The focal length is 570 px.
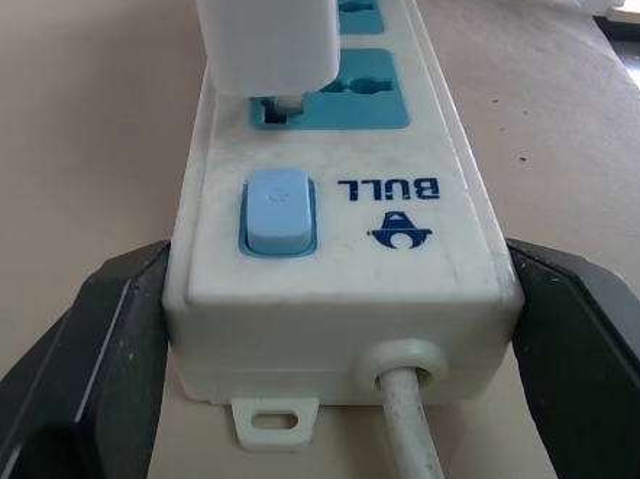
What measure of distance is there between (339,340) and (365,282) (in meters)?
0.01

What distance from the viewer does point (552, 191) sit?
156mm

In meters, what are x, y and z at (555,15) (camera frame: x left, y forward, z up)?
(-0.093, 0.227, 0.089)

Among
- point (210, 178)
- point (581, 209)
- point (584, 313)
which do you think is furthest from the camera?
point (581, 209)

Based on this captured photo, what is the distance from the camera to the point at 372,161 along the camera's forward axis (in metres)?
0.11

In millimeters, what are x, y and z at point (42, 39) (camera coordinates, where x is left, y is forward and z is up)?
(94, 185, 68)

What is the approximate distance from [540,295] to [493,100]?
11.2 cm

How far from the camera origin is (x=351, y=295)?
8.7 centimetres

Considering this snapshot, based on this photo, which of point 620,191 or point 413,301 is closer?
point 413,301

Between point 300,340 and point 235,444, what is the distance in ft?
0.09

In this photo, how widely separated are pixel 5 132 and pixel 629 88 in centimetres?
19.7

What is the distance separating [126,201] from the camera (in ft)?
0.46

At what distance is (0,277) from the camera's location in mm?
121

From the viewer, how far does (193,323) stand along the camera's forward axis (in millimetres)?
88

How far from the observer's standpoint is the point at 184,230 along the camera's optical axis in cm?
9.6

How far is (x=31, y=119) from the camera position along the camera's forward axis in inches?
6.16

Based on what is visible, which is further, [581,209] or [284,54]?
[581,209]

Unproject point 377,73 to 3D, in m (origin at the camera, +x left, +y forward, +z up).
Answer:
(-0.013, 0.127, 0.037)

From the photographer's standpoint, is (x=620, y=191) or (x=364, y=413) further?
(x=620, y=191)

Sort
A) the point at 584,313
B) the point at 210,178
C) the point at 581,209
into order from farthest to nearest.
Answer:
1. the point at 581,209
2. the point at 210,178
3. the point at 584,313

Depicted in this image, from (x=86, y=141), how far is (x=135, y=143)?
1.4cm

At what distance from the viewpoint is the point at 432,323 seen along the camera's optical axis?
0.09 m

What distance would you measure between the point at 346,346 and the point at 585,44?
176 millimetres
